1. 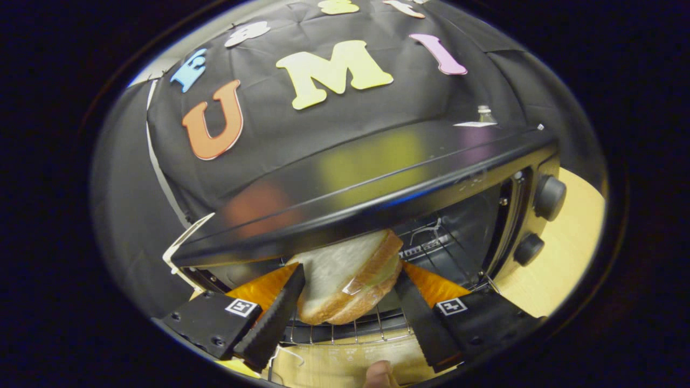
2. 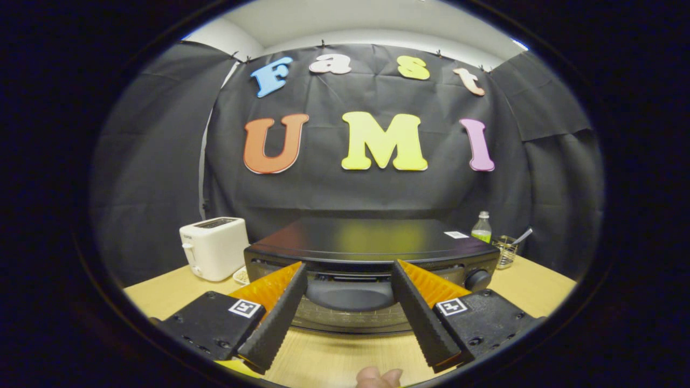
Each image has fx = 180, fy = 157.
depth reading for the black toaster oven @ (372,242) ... 0.216 metres.
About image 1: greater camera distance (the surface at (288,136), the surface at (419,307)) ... The surface at (288,136).
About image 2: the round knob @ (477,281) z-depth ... 0.139 metres.
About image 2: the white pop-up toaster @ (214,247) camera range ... 0.315 metres.
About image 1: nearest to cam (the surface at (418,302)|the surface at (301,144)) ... The surface at (418,302).
